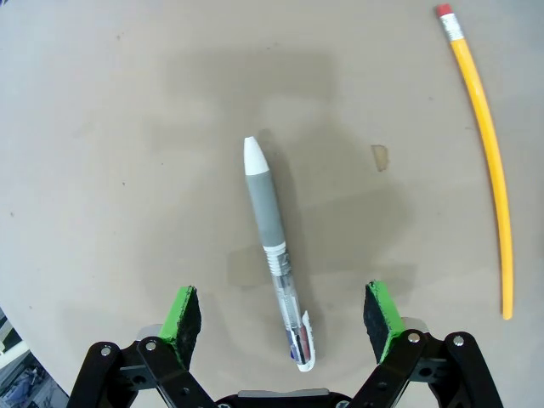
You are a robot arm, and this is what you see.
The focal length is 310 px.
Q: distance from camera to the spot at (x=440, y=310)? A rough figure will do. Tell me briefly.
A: About 158 mm.
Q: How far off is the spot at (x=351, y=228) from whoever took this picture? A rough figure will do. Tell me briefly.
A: About 147 mm from the camera.
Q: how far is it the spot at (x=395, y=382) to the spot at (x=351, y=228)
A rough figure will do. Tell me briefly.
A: About 84 mm.
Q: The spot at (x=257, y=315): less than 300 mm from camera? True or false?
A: true
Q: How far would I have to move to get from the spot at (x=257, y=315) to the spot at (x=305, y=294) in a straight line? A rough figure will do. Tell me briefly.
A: About 32 mm, straight-line.
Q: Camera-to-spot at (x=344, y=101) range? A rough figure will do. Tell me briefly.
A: Looks like 127 mm.
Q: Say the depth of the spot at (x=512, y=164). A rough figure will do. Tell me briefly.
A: Estimated at 125 mm.
